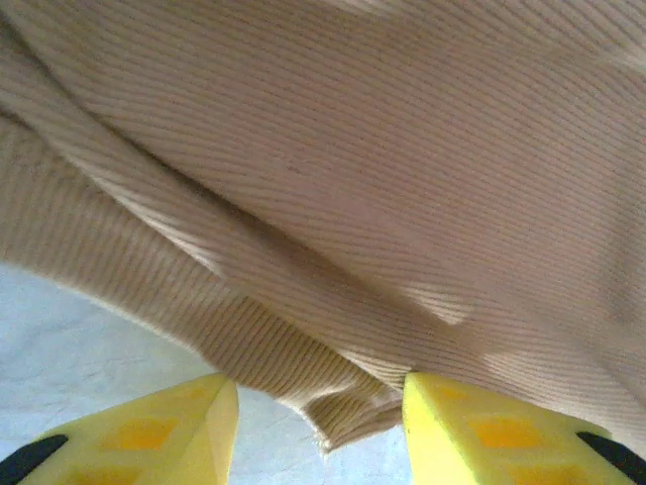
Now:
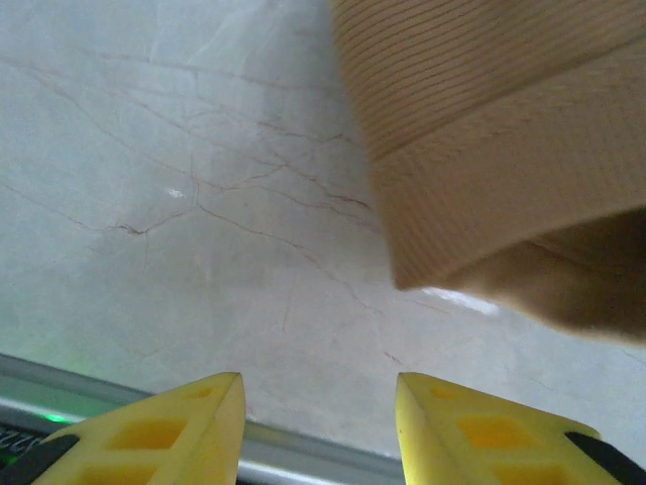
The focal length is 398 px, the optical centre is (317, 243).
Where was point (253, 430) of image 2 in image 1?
out of view
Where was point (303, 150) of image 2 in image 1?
out of view
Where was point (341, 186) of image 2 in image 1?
out of view
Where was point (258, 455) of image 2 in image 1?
out of view
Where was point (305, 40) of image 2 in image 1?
out of view
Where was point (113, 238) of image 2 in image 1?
out of view
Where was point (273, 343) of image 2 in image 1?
out of view
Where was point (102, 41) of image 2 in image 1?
out of view
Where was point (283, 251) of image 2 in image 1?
out of view
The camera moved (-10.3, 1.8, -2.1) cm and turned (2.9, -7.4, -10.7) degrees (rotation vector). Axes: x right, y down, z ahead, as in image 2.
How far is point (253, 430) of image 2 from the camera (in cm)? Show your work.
Match in image 1: out of view, so can't triangulate
Estimated depth ≈ 13.7 cm
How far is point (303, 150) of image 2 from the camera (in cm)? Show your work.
Match in image 1: out of view, so can't triangulate
Estimated depth ≈ 9.9 cm
